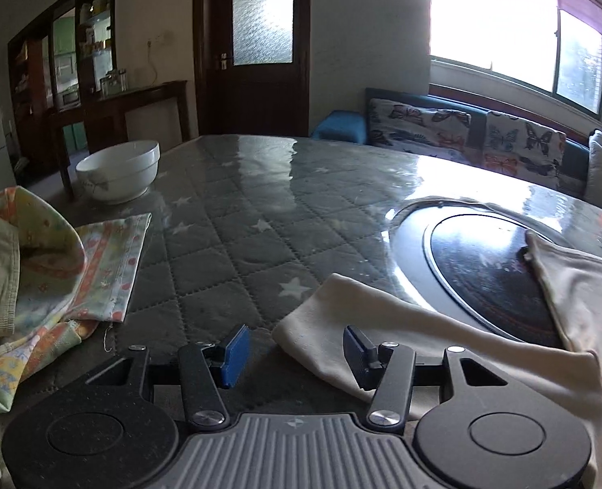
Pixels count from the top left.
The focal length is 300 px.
### What is the distance between the camera and the surface at (369,292)? Use inches. Tell me briefly.
Maybe 7.8 inches.

### Report the depth value at the surface at (92,267). Use inches. Tell me briefly.
9.2 inches or so.

### Compared with the surface at (138,286), is the surface at (529,85) closer to the camera? True or false?
false

### For this image, is the camera closer to the surface at (275,303) or not, when compared with the surface at (262,243)? True or false?
true

